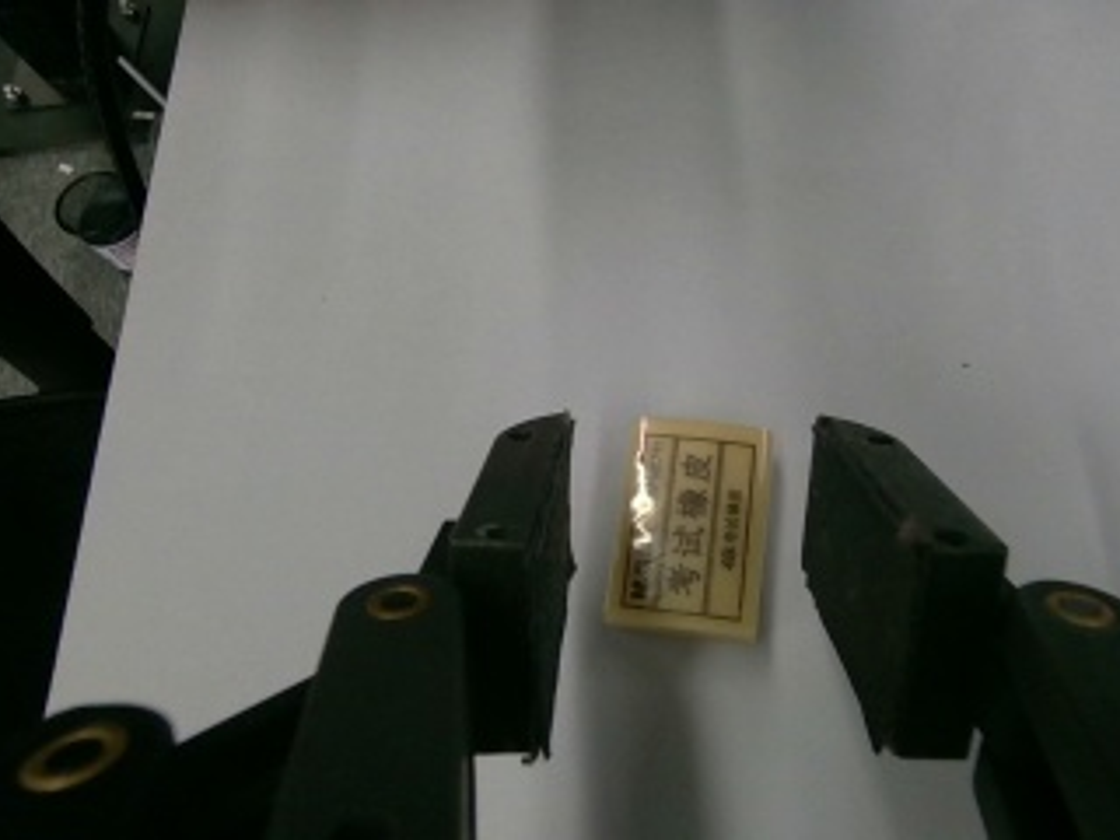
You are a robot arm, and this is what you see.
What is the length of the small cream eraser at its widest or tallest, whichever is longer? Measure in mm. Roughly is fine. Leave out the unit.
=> 32
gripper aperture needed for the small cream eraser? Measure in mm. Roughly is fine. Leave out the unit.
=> 22
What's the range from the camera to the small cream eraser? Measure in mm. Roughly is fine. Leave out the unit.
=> 118
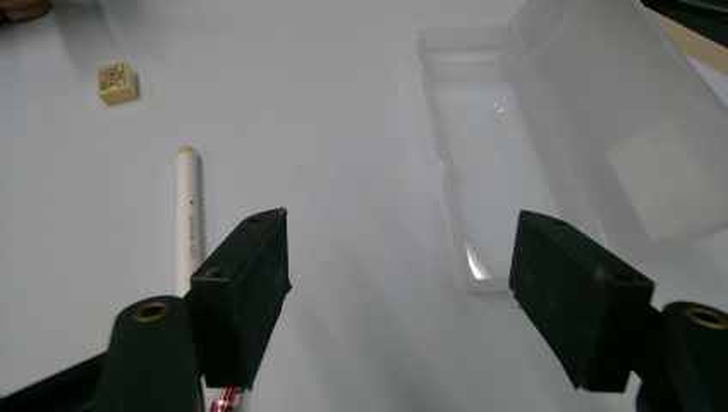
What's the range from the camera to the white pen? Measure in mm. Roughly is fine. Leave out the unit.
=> 207
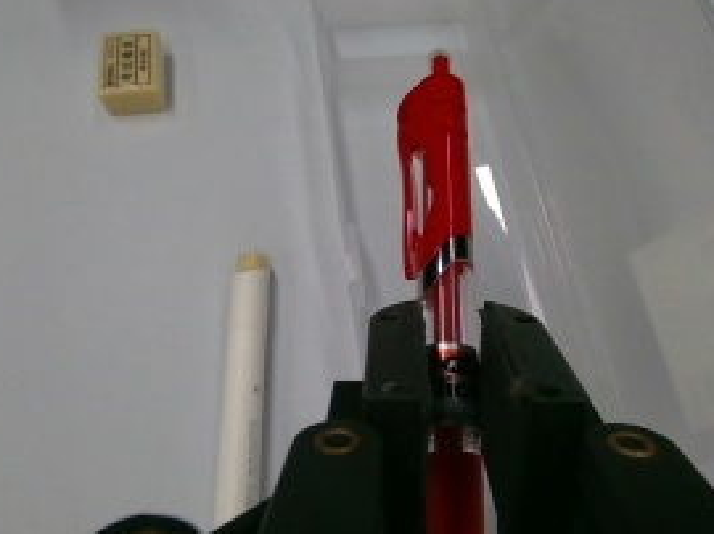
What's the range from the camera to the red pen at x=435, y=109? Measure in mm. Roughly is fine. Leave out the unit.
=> 108
